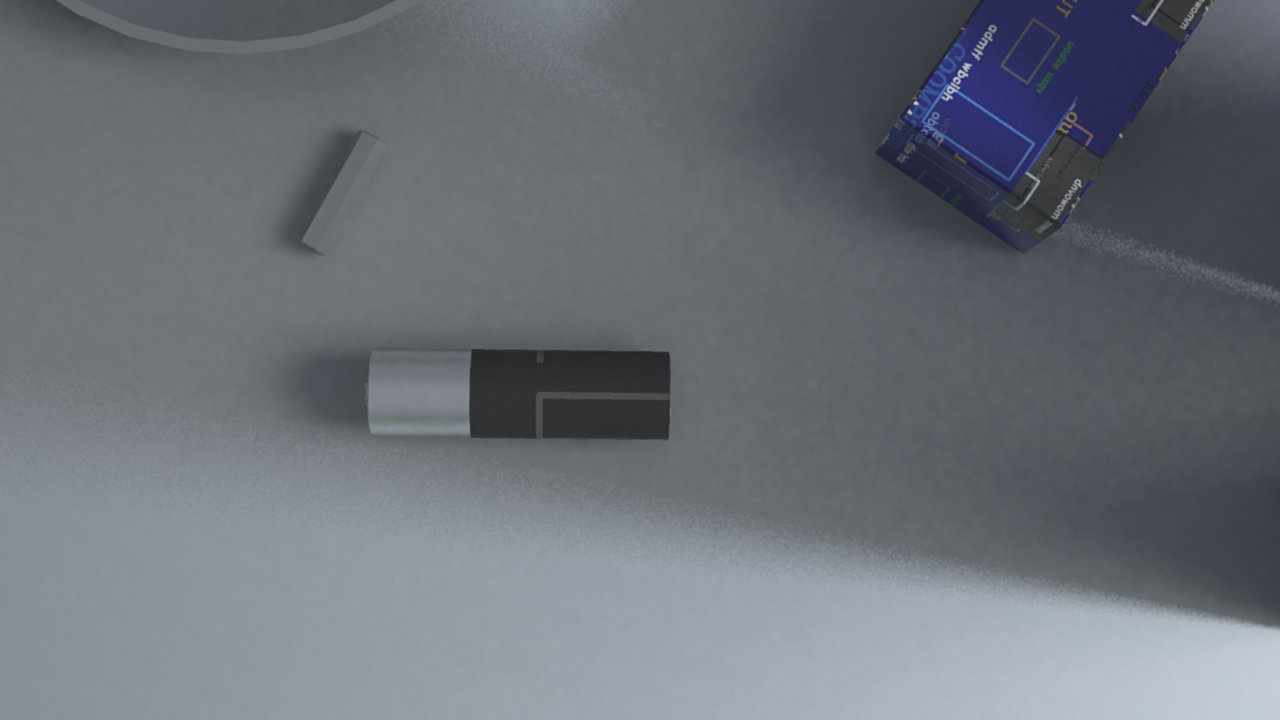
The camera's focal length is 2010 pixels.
What is the distance between the camera and the point at x=38, y=9? (Unit: inches)
Answer: 19.3 in
the depth at the point at x=1011, y=4? (Unit: inches)
Answer: 17.9 in
How far does the battery at x=519, y=394 lie from the point of view of this shot? (Unit: inches)
Answer: 18.2 in
Between the battery at x=519, y=394 and the point at x=1072, y=26, how far is it? (Unit: inches)
Answer: 5.9 in
Please compute the straight-line distance between the point at x=1011, y=535 and the point at x=1011, y=4. (Unit: inches)
Answer: 5.0 in
Report the depth value at the point at x=959, y=93. (Unit: inches)
Answer: 17.8 in
